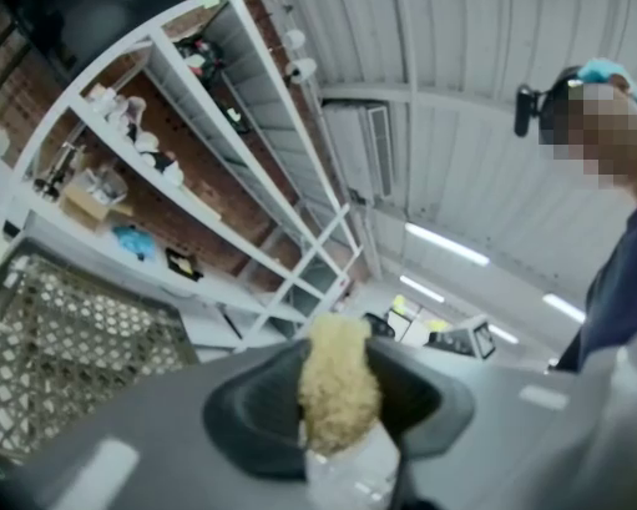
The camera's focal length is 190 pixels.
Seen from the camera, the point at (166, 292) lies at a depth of 135 centimeters.
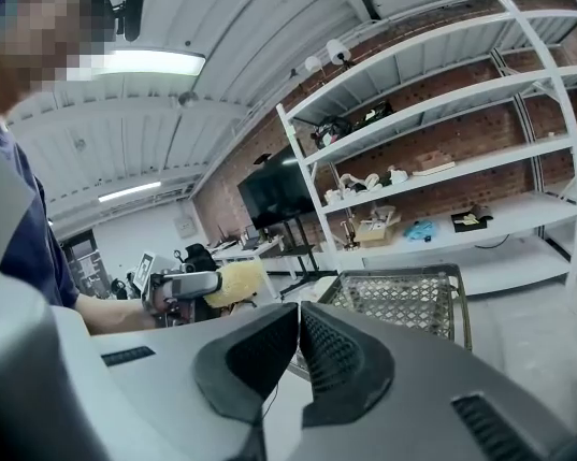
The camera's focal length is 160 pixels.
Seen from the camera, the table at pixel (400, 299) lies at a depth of 52 centimeters.
